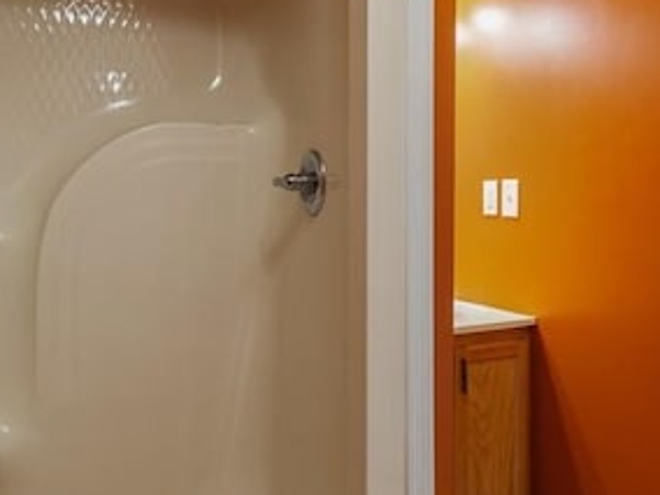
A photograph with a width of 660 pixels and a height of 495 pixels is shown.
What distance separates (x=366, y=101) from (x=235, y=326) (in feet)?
2.78

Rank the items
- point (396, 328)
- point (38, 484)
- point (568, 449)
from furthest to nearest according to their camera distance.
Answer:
1. point (568, 449)
2. point (38, 484)
3. point (396, 328)

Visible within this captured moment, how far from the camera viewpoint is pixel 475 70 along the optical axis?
221 centimetres

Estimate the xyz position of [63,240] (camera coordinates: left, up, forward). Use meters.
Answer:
(0.66, 0.03, 1.62)

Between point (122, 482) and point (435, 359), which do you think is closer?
point (435, 359)

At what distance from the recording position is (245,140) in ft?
5.86

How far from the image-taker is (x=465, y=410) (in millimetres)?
1896

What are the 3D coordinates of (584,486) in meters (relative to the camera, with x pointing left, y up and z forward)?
(-0.72, -0.66, 1.86)

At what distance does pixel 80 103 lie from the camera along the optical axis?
170 centimetres

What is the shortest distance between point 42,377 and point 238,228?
60 centimetres

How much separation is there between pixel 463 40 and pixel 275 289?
3.88ft

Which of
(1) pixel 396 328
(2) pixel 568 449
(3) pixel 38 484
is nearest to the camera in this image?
(1) pixel 396 328

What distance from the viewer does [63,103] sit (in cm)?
168

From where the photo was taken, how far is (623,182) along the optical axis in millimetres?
1664

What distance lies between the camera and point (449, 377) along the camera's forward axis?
4.32 ft

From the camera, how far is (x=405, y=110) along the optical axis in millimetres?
1199

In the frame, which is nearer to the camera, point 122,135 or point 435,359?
point 435,359

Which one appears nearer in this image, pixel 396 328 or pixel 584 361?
pixel 396 328

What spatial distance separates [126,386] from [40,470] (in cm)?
26

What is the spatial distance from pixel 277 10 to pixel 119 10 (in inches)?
17.0

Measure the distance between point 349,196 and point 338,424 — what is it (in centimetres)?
49

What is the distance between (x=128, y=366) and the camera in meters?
1.69

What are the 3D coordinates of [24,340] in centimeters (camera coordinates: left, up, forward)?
(75, -22, 163)
